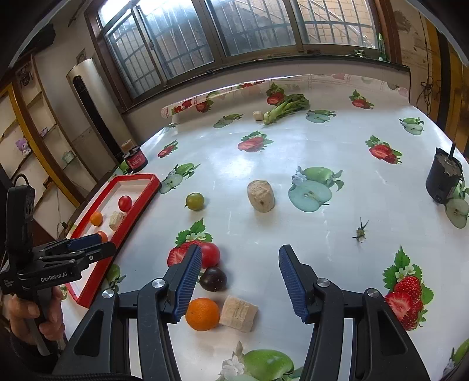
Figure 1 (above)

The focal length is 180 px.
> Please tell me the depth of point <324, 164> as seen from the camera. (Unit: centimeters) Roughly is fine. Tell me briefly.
Roughly 26 cm.
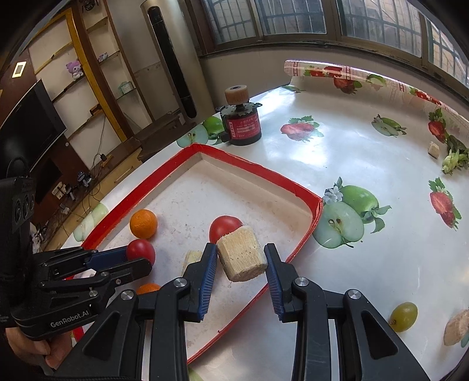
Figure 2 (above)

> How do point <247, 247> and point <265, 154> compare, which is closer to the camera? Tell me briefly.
Point <247, 247> is in front.
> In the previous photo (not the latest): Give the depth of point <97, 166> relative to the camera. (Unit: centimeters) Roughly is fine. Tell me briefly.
Depth: 169 cm.
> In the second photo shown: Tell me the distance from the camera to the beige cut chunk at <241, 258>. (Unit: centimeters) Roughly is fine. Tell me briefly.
Estimated at 11 cm.
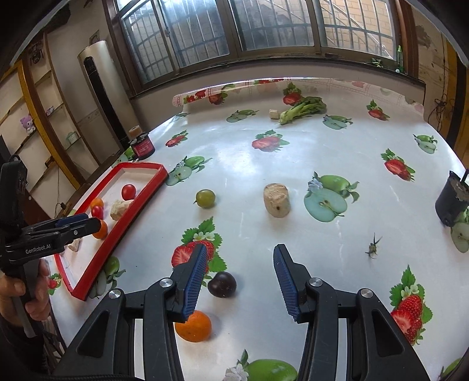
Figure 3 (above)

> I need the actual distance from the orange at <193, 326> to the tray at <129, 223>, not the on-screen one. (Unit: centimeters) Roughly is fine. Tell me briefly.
Roughly 21 cm in a straight line.
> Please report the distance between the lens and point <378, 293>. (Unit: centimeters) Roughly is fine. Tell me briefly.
Its depth is about 13 cm.
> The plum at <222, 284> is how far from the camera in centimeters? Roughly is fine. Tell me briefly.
Its depth is about 16 cm.
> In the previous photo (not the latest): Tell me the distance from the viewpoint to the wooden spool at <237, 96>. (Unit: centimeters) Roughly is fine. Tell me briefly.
It's 22 cm away.
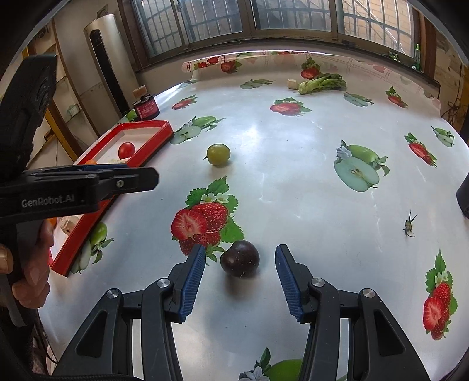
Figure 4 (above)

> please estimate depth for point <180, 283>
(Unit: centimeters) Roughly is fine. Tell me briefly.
The camera is 8 cm from point <180, 283>.
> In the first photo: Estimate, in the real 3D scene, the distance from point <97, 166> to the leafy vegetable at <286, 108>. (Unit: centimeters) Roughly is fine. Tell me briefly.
Somewhere around 228 cm.
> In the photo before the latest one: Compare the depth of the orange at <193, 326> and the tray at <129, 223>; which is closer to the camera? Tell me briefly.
Looks like the orange.
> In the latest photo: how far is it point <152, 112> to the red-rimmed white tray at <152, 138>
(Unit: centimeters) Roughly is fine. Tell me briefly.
About 20 cm.
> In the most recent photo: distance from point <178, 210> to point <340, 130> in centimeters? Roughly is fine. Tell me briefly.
Around 25 cm.
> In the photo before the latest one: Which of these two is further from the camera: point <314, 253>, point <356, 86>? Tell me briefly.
My answer is point <356, 86>.
